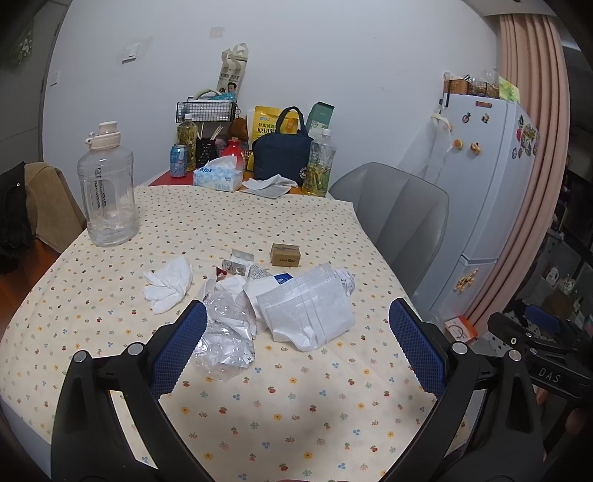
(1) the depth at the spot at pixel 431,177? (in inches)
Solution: 44.0 inches.
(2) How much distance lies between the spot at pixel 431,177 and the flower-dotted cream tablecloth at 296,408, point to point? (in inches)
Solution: 52.2 inches.
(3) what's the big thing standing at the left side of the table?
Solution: it's a large clear plastic bottle with a whitish lid.
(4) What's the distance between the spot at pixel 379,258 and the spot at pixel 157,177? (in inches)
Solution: 31.0 inches.
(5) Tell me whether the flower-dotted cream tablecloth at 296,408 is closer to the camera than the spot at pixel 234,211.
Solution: Yes.
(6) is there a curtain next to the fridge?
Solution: yes, there's a pinkish curtain hanging beside it.
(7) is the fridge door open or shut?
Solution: shut
